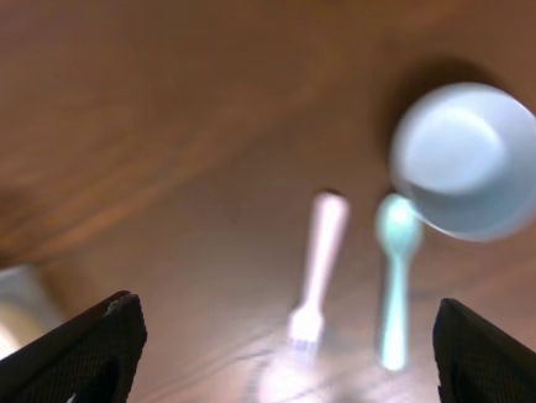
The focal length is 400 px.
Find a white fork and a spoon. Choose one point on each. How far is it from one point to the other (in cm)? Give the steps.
White fork: at (331, 208), depth ~ 36.4 cm
Spoon: at (400, 225), depth ~ 36.1 cm
Gap in the image plane ~ 6.4 cm
Depth gap = 36.4 - 36.1 = 0.3 cm
Distance = sqrt(gap in the image plane**2 + depth gap**2) = sqrt(6.4**2 + 0.3**2) = 6.4 cm
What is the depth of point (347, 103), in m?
0.36
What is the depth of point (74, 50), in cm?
36.9
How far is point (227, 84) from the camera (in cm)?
36.6
